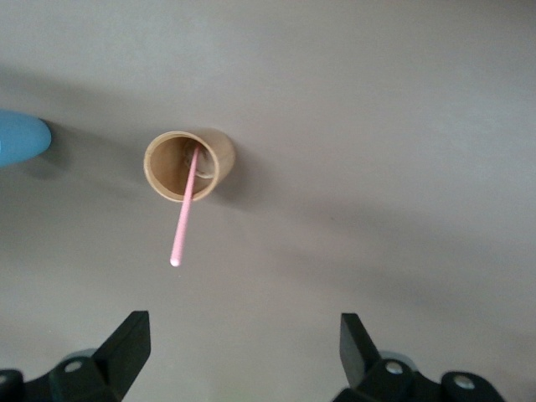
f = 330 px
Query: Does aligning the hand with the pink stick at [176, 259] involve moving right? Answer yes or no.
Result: no
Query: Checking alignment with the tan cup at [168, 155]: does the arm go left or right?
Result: left
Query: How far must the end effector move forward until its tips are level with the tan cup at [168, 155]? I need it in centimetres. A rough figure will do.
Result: 26 centimetres
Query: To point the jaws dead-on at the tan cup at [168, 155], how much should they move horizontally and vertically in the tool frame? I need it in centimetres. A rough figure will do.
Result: left by 12 centimetres; up by 9 centimetres
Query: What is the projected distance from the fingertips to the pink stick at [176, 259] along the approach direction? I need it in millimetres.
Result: 132 millimetres
